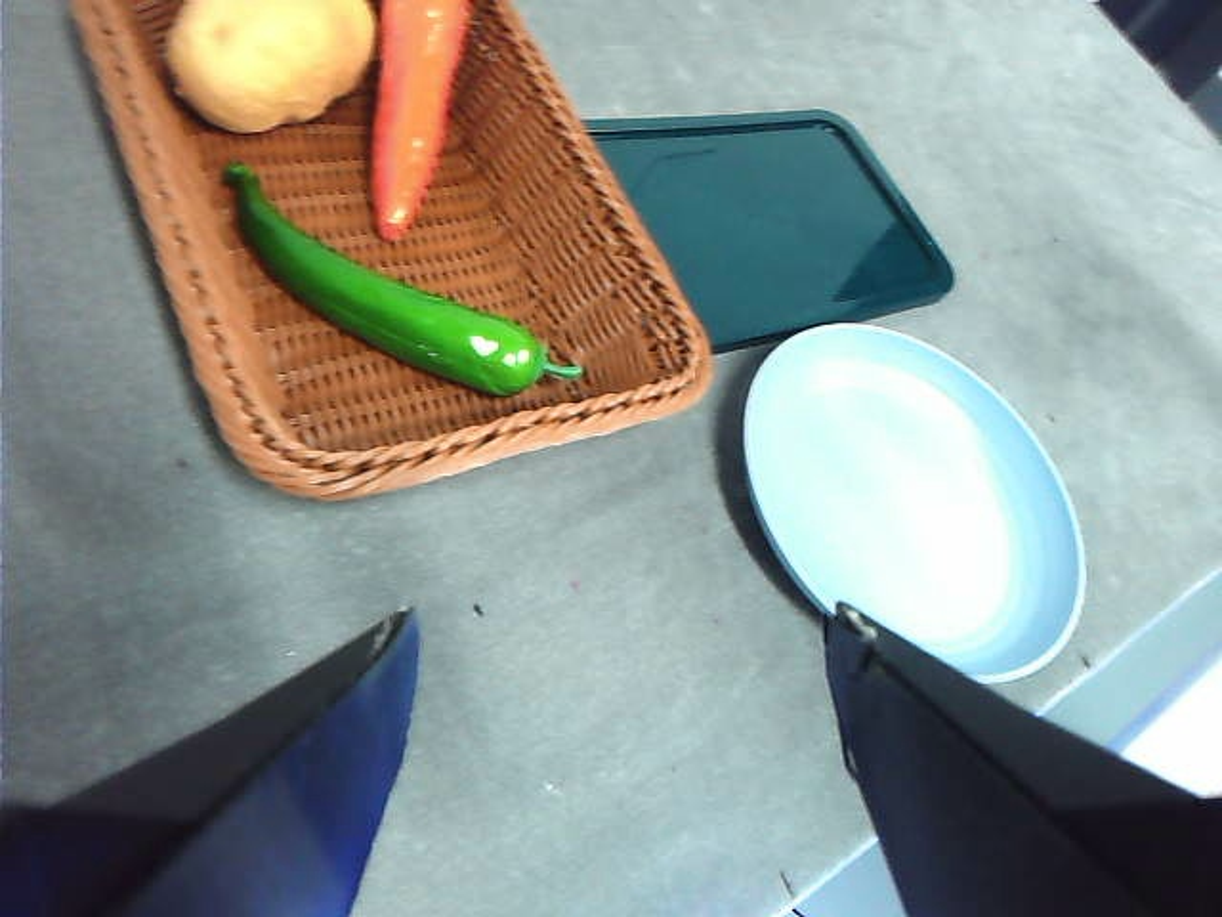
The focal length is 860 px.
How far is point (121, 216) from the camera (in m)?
0.371
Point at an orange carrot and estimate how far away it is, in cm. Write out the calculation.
Pixel: (415, 98)
Endpoints: (375, 117), (447, 121)
Apparent size = √((447 - 375)² + (121 - 117)²) = 72 px
Actual size ≈ 3.3 cm
Depth = focal length × actual size / apparent size = 860 × 3.3 / 72 = 39.4 cm
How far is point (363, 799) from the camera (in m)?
0.107
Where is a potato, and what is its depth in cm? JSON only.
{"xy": [270, 50], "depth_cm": 36.8}
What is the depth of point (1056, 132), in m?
0.756
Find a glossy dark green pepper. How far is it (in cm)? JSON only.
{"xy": [384, 298], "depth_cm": 34.9}
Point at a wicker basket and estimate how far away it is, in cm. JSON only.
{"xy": [174, 251], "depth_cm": 29.9}
